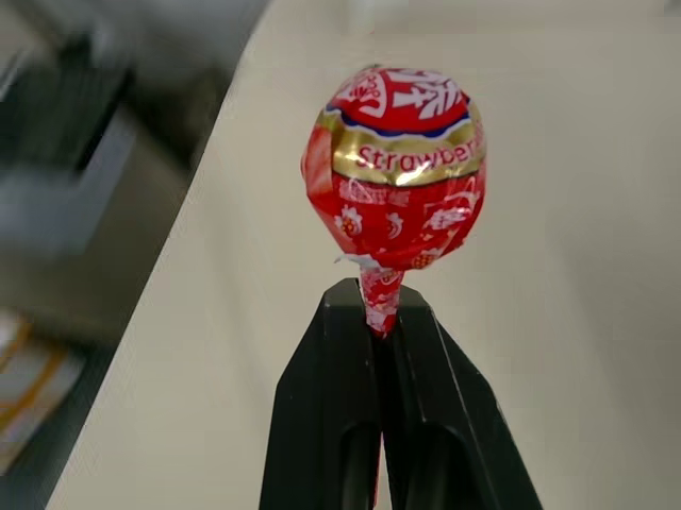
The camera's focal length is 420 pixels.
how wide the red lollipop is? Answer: 3.1 centimetres
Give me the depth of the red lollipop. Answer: 6.1 centimetres
